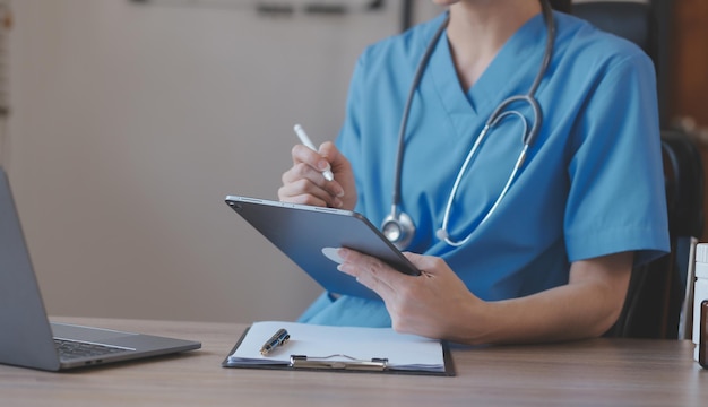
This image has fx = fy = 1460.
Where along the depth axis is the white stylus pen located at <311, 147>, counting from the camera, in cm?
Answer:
Its depth is about 223 cm.
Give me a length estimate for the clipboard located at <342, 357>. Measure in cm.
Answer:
It's 27 cm long.
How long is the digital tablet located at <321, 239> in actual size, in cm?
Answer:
27 cm.
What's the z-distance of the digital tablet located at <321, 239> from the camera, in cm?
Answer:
It's roughly 199 cm from the lens.
